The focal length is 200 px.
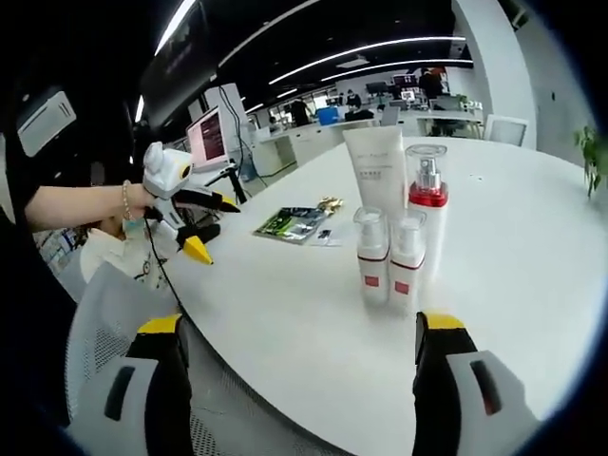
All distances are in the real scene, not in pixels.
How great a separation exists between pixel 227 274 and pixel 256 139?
3.700 metres

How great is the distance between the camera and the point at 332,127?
2.444 metres

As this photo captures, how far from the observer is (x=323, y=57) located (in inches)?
140.75

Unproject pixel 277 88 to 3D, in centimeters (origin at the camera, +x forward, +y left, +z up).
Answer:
(447.4, 63.0, 380.7)

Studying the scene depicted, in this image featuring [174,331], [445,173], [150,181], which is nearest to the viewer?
[174,331]

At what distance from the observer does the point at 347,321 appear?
21.6cm

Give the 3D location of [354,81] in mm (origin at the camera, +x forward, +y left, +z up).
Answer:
(4259, -1468, 4036)

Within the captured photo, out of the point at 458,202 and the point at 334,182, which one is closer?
the point at 458,202

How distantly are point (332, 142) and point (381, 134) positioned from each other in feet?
8.726

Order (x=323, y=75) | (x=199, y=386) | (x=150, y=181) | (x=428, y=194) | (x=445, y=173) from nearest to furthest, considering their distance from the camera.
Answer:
(x=428, y=194) < (x=199, y=386) < (x=150, y=181) < (x=445, y=173) < (x=323, y=75)

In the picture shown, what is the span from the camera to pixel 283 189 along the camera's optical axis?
680 millimetres

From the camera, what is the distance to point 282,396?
15.4cm

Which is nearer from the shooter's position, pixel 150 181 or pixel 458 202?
pixel 150 181

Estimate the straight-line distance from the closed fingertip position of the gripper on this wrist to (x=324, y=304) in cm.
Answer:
13.0

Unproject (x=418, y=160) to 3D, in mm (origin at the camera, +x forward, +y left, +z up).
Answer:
(147, -103, 60)

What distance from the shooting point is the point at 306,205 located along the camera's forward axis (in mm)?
518

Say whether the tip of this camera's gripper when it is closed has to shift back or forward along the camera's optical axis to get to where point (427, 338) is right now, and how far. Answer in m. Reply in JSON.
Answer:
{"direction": "back", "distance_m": 0.061}

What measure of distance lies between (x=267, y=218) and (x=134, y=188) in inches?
13.30

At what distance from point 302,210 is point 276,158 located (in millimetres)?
3572

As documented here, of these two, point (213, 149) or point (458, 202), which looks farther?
point (213, 149)

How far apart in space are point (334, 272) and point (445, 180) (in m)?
0.390

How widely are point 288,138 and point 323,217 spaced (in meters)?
3.678

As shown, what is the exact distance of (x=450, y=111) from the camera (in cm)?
207.3

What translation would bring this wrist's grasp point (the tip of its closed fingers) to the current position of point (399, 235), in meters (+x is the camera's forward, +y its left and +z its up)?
(0.021, -0.068, 0.050)

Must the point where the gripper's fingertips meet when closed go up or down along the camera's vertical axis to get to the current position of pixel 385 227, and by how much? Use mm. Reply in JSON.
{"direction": "up", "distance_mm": 57}

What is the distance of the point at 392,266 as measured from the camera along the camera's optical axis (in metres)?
0.166

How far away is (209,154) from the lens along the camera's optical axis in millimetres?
733
